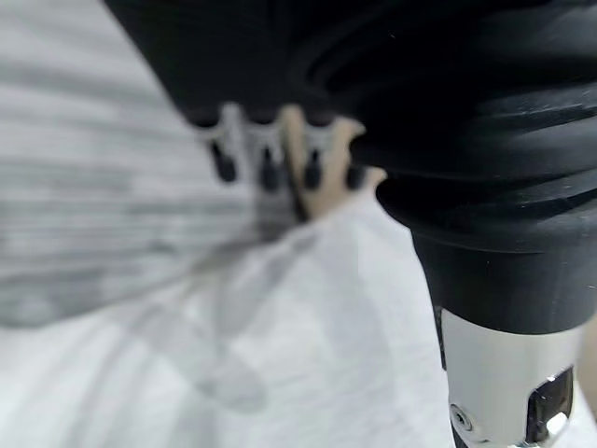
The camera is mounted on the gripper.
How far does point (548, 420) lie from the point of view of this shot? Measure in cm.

10.0

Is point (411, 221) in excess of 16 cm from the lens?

no

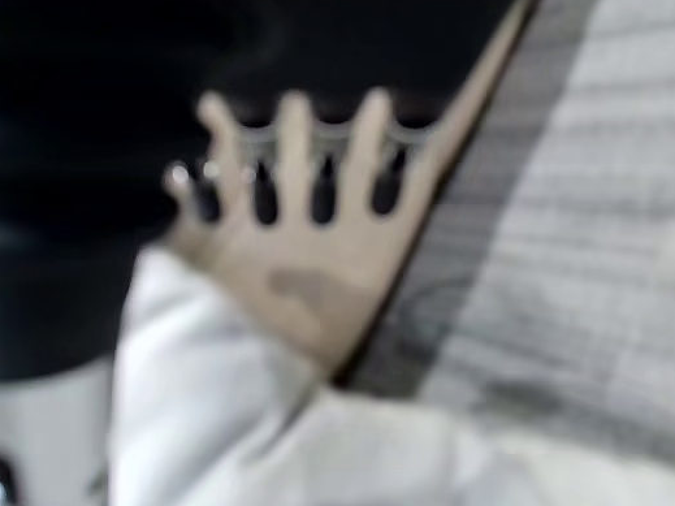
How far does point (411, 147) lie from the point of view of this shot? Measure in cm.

12.2

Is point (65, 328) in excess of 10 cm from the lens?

no

